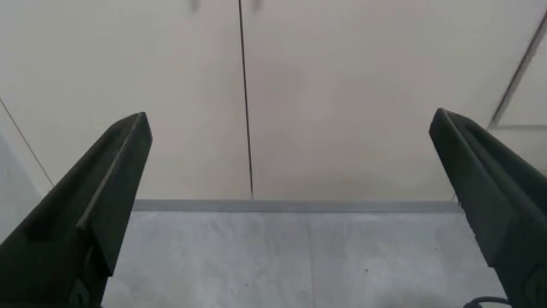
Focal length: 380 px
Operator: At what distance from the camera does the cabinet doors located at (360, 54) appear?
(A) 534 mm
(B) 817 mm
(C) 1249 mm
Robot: (A) 534 mm
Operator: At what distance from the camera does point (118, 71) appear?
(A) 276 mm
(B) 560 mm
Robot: (B) 560 mm
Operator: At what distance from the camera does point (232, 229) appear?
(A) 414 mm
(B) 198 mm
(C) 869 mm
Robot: (C) 869 mm
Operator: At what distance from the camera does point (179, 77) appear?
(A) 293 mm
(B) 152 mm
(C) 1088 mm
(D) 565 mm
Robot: (D) 565 mm
